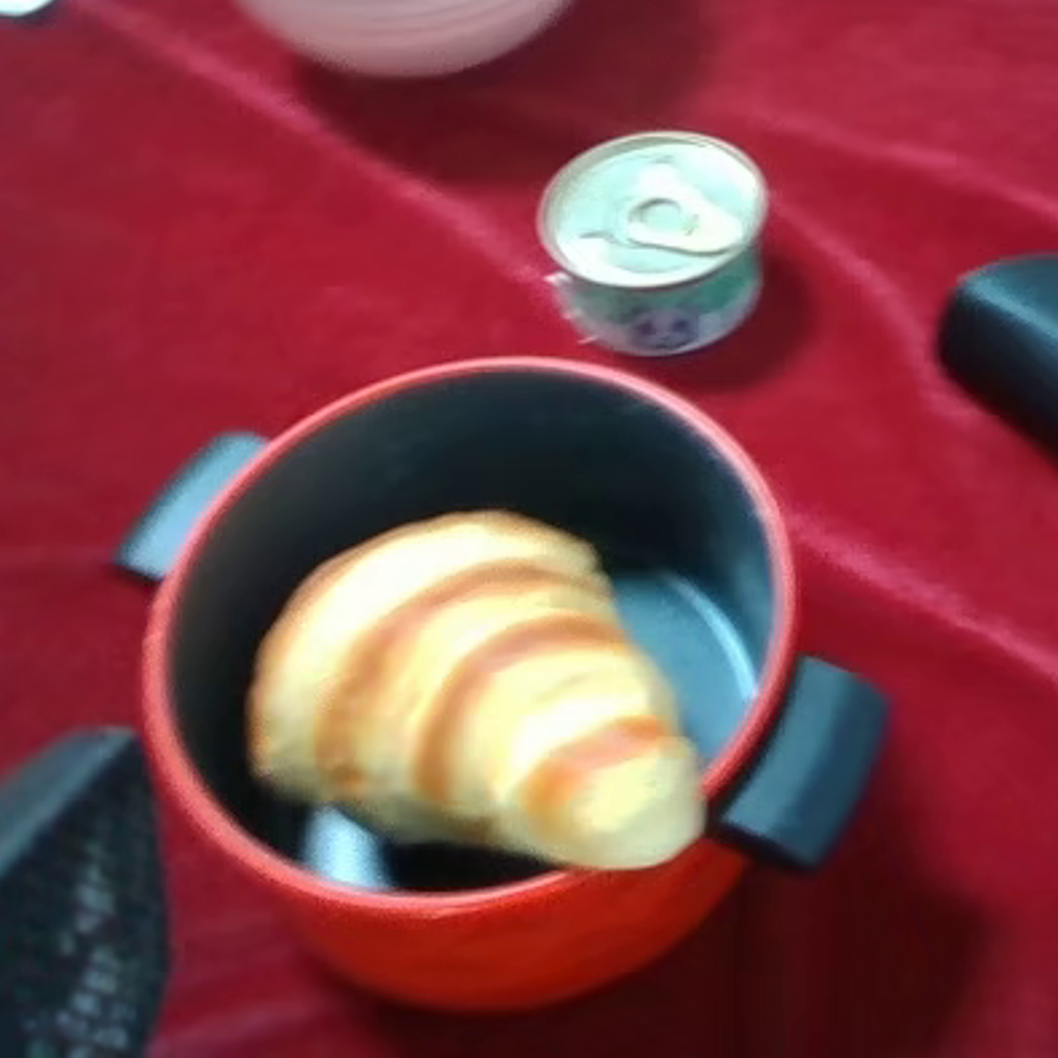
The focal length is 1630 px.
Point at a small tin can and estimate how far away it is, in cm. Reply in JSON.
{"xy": [654, 215], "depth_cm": 49.5}
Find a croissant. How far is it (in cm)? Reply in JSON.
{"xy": [451, 681], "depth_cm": 33.9}
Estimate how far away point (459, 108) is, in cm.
57.7
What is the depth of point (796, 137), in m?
0.560
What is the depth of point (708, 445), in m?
0.396
